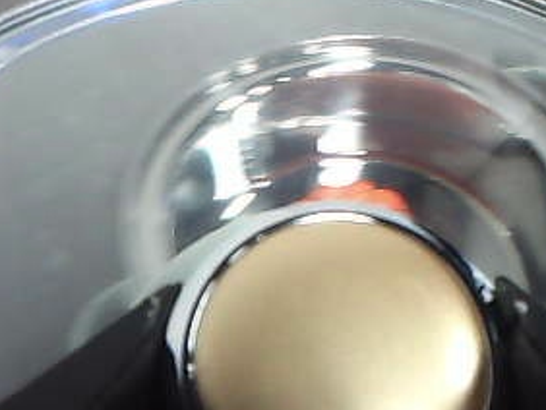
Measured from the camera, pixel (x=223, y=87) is 0.20 meters away.
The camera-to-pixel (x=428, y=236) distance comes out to 0.12 meters.
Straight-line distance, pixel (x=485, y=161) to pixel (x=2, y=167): 0.10 meters.
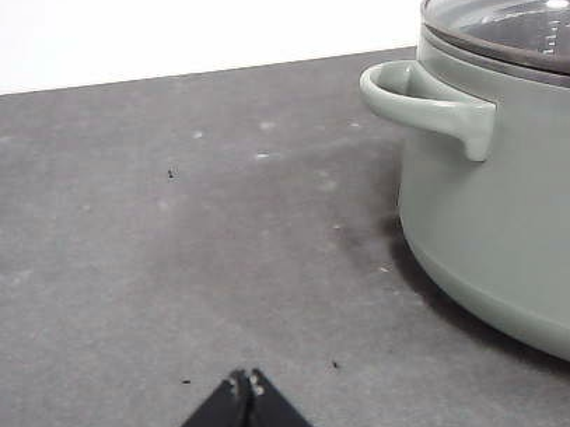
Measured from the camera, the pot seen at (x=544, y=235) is 0.27 meters away.
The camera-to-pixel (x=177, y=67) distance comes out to 0.79 meters.
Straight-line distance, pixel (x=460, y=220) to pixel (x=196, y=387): 0.15 meters.
